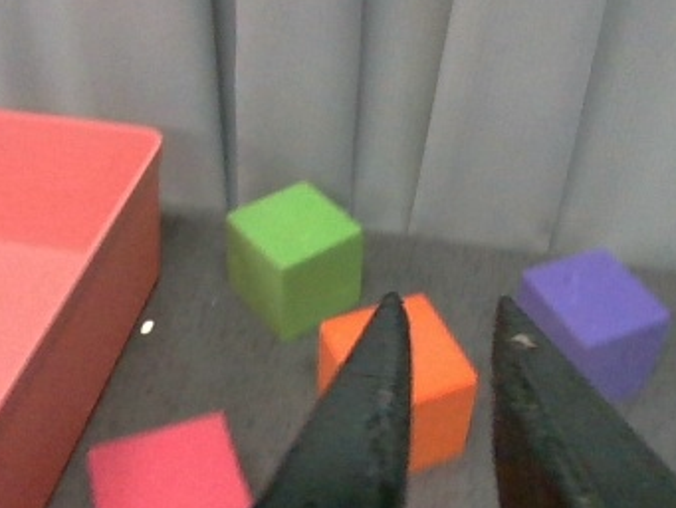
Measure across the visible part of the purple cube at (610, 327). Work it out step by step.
Physical size: about 8.4 cm
Edges: (549, 262), (651, 371)
Size in the image = sqrt((651 - 549)^2 + (371 - 262)^2) = 149 px
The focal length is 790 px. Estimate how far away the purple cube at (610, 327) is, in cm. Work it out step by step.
Depth = focal length * physical size / size in the image = 790 * 8.4 / 149 = 44.5 cm
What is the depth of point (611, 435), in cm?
7.3
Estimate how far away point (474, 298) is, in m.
0.511
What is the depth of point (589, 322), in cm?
41.9
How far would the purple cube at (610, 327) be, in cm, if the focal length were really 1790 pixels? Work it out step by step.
Depth = focal length * physical size / size in the image = 1790 * 8.4 / 149 = 100.9 cm
